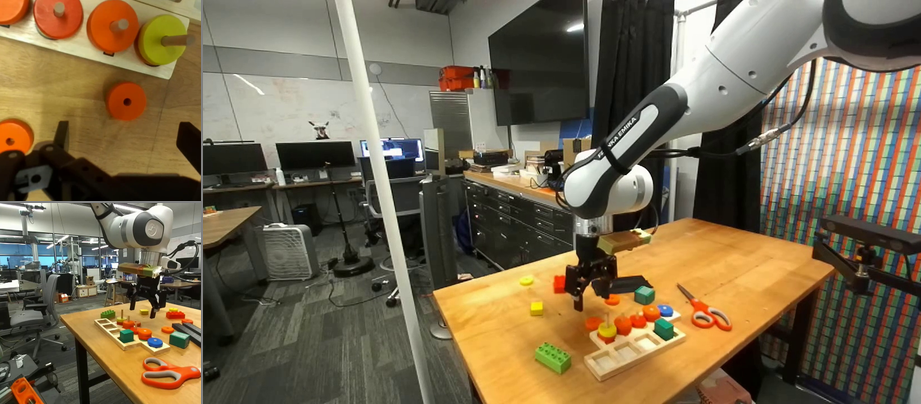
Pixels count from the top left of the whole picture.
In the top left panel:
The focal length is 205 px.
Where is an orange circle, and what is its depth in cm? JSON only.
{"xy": [126, 95], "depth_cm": 18.4}
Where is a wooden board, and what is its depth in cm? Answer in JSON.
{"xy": [79, 48], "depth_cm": 16.8}
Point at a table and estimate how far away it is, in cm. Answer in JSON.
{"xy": [51, 83], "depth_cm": 18.5}
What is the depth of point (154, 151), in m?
0.21
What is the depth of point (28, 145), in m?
0.19
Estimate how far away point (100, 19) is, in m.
0.14
